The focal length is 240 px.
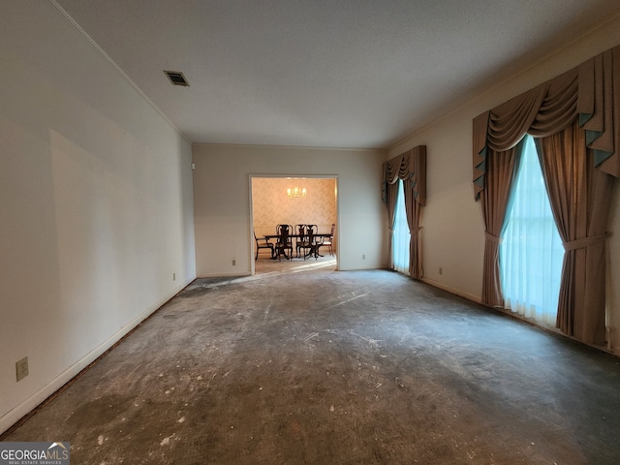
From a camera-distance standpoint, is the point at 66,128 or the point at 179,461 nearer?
the point at 179,461

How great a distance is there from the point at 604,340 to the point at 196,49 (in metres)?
4.13

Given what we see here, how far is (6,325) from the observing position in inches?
50.8

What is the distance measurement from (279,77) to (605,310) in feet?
11.6

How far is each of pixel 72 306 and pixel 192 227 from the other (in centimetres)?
302

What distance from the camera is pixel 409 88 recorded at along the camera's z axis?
281 cm

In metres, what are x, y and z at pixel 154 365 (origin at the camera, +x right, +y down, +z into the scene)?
(-1.19, 1.02, 1.86)

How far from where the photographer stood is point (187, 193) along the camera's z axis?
4.37m

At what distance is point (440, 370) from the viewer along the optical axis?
176 cm

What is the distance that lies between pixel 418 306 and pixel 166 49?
147 inches

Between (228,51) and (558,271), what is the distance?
358 cm

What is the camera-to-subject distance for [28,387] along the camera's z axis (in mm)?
1403

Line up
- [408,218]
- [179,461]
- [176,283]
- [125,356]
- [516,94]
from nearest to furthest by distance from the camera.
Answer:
[179,461]
[125,356]
[516,94]
[176,283]
[408,218]

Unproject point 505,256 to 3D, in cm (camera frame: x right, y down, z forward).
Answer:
(219, 27, 273)

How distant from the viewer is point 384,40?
2.04m

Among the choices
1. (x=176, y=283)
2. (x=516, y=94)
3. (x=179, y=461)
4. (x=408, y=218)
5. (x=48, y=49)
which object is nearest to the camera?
(x=179, y=461)

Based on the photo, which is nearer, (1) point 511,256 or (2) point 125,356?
(2) point 125,356

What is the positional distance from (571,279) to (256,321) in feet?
9.59

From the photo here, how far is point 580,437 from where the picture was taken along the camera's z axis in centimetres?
120

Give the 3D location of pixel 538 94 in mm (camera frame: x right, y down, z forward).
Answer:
(2114, -1279, 2254)

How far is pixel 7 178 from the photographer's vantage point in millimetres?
1312

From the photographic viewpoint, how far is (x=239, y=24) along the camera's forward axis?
72.9 inches

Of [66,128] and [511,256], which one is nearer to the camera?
[66,128]
